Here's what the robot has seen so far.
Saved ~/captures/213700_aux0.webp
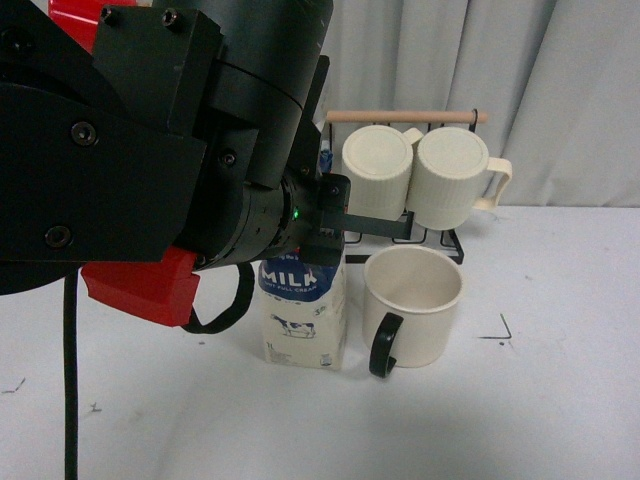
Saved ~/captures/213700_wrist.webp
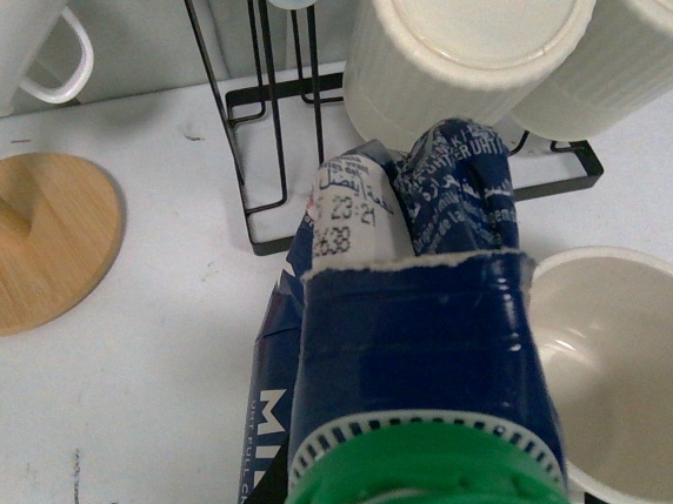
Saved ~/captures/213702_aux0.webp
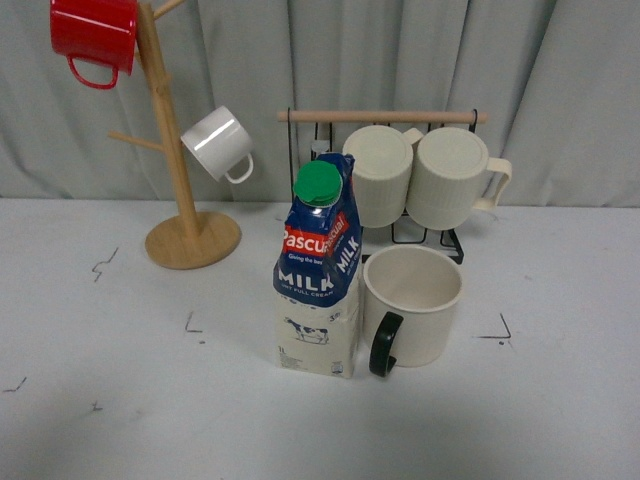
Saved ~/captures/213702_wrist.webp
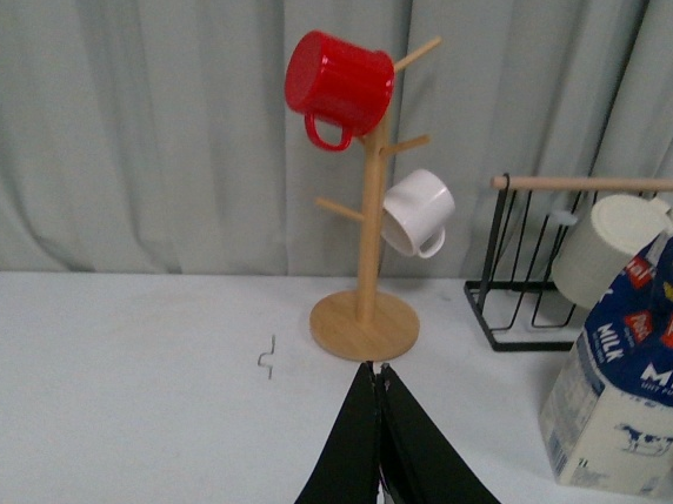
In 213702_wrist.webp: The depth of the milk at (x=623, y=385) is 30.6 cm.
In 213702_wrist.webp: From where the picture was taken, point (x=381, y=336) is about 51.5 cm away.
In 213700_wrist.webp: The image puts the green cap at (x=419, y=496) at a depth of 4.8 cm.
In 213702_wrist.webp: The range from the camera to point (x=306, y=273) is 63.8 cm.
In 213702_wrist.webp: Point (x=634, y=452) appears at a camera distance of 33.1 cm.
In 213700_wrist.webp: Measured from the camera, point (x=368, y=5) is 16.3 cm away.
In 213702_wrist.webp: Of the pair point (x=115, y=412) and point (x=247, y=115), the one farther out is point (x=247, y=115).
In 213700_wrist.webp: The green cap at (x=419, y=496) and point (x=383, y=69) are 15.8 cm apart.
